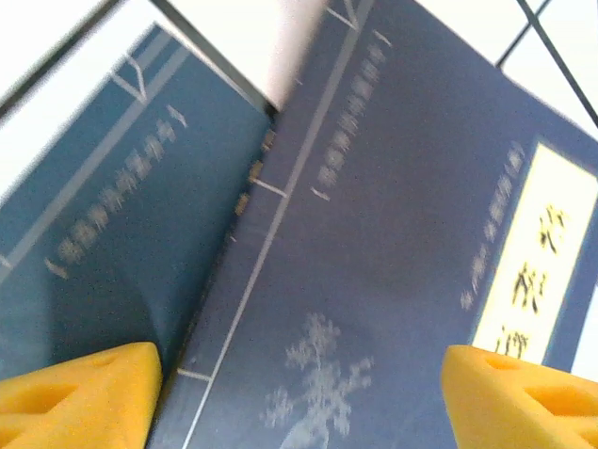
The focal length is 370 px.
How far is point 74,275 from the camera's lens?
0.302ft

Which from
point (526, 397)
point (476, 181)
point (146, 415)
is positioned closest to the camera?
point (526, 397)

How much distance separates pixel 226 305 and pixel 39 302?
4.5cm

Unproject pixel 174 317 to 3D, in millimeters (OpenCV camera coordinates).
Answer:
(-33, 25, 100)

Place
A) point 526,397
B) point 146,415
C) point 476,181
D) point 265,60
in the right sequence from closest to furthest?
point 526,397 < point 146,415 < point 265,60 < point 476,181

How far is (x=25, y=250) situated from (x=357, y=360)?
0.093 metres

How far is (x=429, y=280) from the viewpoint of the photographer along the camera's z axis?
0.121 meters

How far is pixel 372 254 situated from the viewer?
4.50 inches

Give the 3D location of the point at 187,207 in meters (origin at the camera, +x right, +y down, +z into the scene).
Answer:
(-0.030, -0.005, 0.101)

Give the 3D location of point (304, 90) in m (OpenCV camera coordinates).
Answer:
(0.002, -0.039, 0.109)

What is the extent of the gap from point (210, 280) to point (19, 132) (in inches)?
2.33

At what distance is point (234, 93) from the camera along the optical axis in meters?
0.106

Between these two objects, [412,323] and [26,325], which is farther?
[412,323]

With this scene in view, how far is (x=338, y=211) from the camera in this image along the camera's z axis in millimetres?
111

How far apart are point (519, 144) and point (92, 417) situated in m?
0.152

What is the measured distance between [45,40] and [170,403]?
0.312 feet

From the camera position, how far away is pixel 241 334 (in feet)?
0.328

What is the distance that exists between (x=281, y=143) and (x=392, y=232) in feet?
0.144

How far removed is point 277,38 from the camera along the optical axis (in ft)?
0.359

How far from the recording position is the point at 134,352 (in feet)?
0.275

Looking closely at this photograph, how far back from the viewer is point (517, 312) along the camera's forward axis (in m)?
0.134

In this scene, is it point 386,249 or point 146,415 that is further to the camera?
point 386,249
